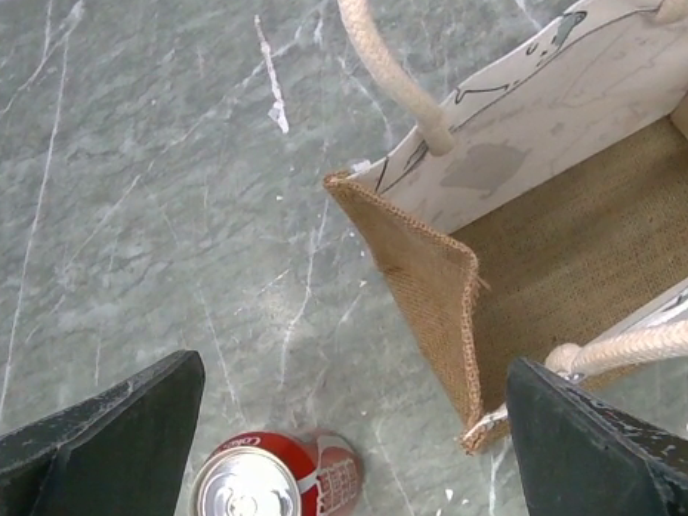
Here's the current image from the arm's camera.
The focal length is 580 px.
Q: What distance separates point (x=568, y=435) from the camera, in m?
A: 0.106 m.
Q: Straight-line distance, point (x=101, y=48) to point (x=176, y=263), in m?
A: 0.202 m.
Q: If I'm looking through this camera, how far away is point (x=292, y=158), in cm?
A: 42.1 cm.
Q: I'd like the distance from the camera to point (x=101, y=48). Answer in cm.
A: 48.6 cm.
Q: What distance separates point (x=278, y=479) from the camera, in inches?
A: 10.0 in.
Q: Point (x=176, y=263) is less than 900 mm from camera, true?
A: Yes.
